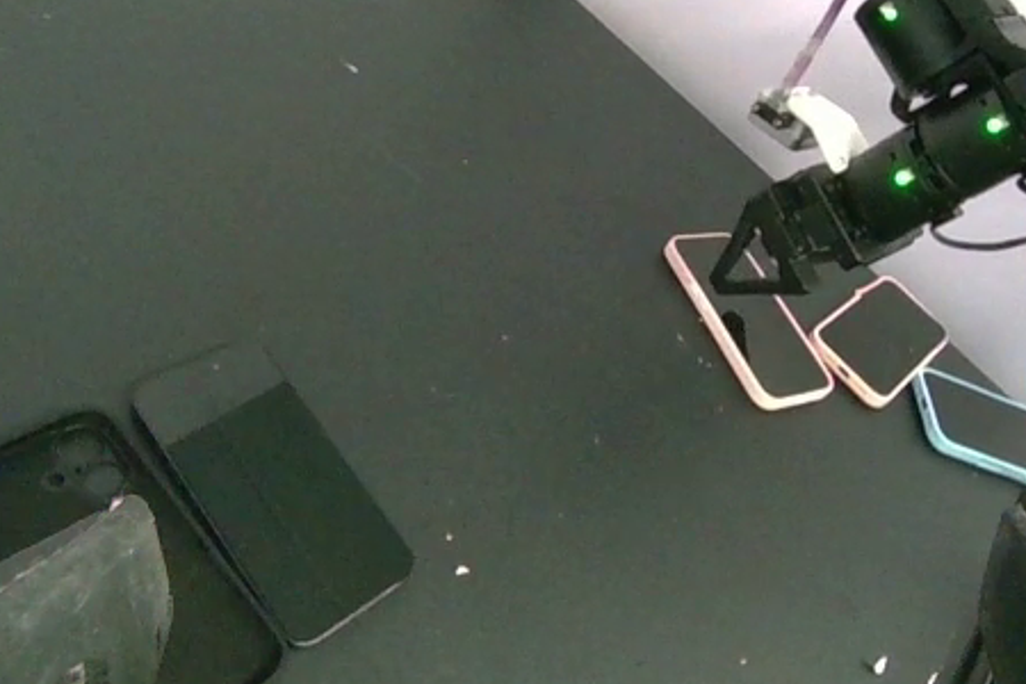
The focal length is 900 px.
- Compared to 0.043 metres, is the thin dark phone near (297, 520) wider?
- Yes
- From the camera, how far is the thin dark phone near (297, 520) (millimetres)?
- I'd say 410 millimetres.
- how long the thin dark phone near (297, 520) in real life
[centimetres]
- Roughly 14.5 centimetres at its longest.
